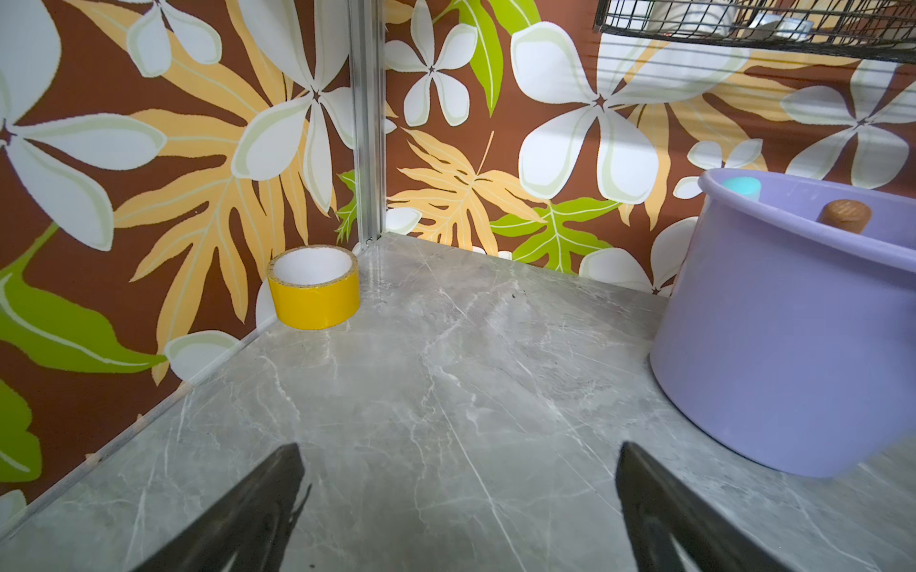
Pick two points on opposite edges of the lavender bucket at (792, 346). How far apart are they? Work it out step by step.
Physical size: about 24.6 cm
Edges: (770, 467), (818, 180)
Size in pixels = sqrt((818 - 770)^2 + (467 - 180)^2) = 291 px
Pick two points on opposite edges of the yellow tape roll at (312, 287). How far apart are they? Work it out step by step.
Physical size: about 9.6 cm
Edges: (310, 246), (318, 329)
Size in pixels = sqrt((318 - 310)^2 + (329 - 246)^2) = 83 px
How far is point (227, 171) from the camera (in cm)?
30.2
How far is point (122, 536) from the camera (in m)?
0.181
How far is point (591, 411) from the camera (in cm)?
28.3
